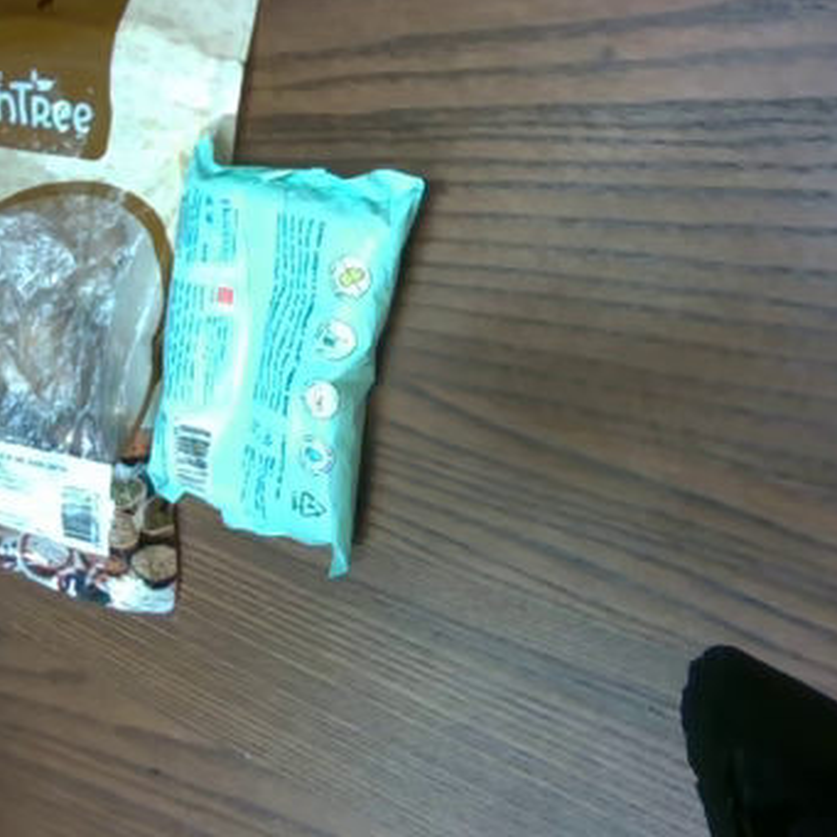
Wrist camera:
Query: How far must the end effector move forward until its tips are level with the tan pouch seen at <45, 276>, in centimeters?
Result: approximately 19.8 cm
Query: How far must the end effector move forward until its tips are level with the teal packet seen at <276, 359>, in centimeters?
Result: approximately 15.5 cm
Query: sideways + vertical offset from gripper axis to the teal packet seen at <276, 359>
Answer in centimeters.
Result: 1.0 cm left and 2.2 cm down
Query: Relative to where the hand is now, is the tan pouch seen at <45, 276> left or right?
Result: left
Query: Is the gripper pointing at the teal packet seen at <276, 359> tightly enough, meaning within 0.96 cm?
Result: no
